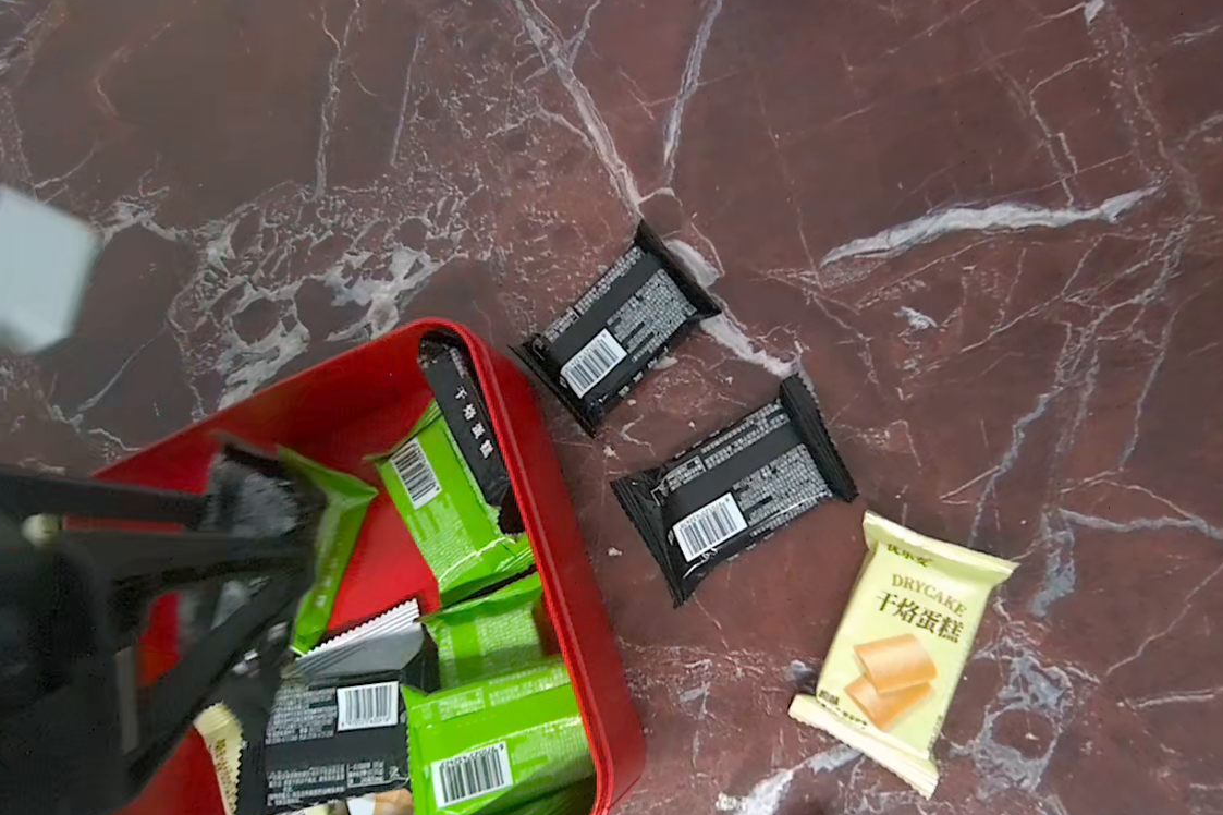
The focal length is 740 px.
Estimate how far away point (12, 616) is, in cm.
15.4
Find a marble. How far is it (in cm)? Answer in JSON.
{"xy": [1046, 102], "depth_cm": 30.7}
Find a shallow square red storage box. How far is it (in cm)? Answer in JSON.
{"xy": [342, 411], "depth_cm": 32.1}
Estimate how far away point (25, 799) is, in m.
0.160
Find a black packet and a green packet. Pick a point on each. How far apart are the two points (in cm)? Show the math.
Black packet: at (733, 488), depth: about 28.9 cm
Green packet: at (429, 479), depth: about 31.1 cm
Difference in the image plane: about 12.6 cm
Depth difference = 31.1 - 28.9 = 2.2 cm
Distance = sqrt(difference in the image plane^2 + depth difference^2) = sqrt(12.6^2 + 2.2^2) = 12.8 cm
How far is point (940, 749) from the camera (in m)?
0.273
